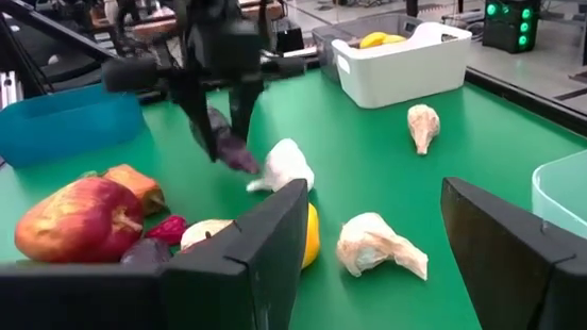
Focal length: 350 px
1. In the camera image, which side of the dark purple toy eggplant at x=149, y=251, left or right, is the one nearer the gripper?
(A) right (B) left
(A)
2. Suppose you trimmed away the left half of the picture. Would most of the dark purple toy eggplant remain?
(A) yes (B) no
(B)
